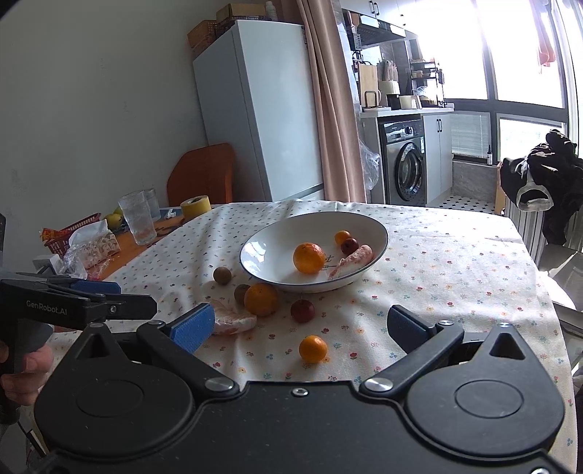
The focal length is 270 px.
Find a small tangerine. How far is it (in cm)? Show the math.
Pixel: (312, 349)
Opposite edges: (302, 339), (323, 360)
Apparent size = √((323 − 302)² + (360 − 339)²) = 30 px
Physical size ≈ 2.6 cm
Distance from the camera = focal length × physical size ÷ apparent size = 270 × 2.6 ÷ 30 = 23.4 cm
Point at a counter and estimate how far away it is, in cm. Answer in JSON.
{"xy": [456, 277], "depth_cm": 29.7}
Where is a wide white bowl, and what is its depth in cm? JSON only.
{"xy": [270, 248], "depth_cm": 41.9}
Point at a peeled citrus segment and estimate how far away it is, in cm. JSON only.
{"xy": [352, 260], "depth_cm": 32.2}
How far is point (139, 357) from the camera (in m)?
0.075
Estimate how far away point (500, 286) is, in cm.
26.2
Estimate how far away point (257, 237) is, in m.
0.422
